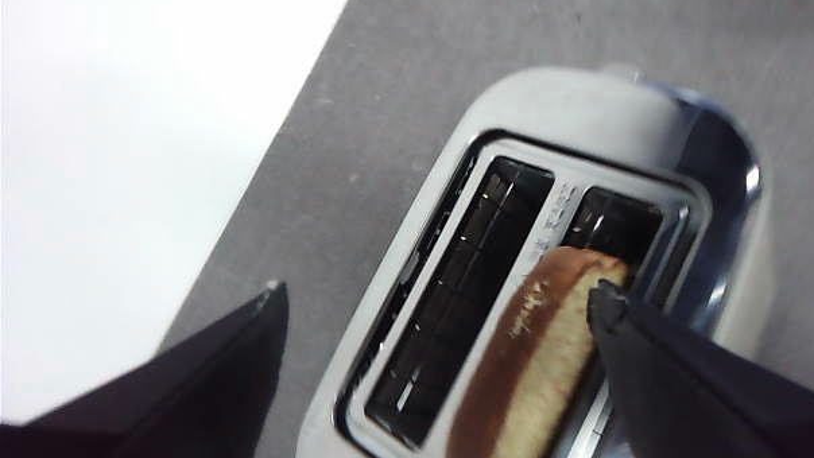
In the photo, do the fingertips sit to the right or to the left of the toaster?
left
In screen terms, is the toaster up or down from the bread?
up
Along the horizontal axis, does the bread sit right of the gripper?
yes
